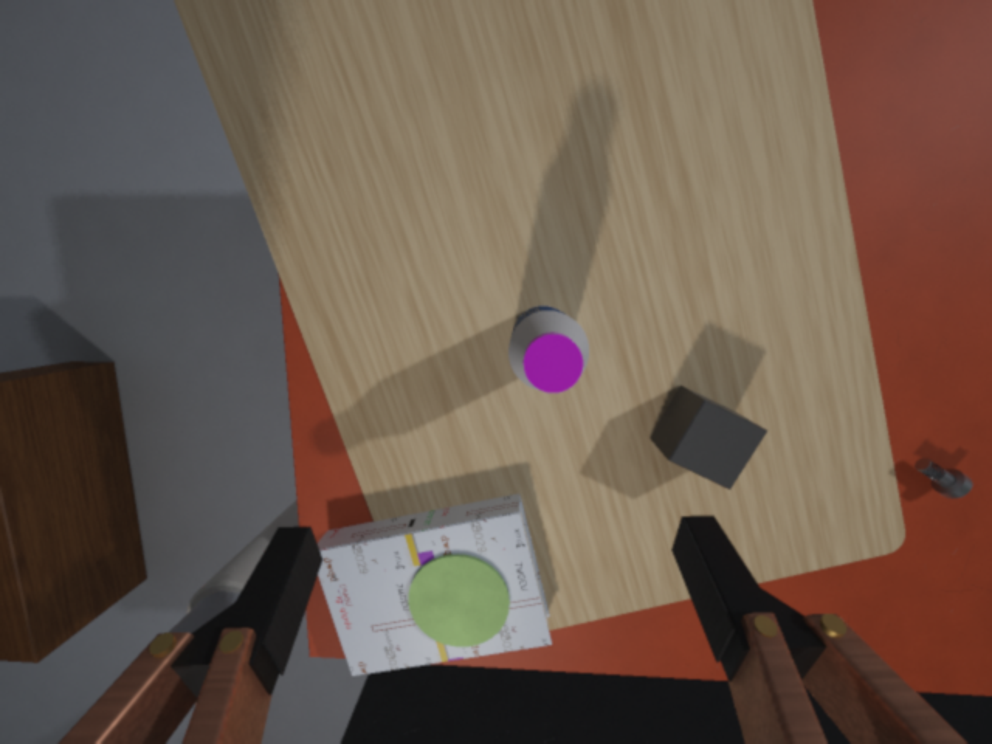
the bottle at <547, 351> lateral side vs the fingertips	Right
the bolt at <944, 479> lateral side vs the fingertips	Right
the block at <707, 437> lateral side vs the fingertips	Right
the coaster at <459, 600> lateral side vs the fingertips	Left
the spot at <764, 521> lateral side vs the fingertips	Right
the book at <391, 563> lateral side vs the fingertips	Left
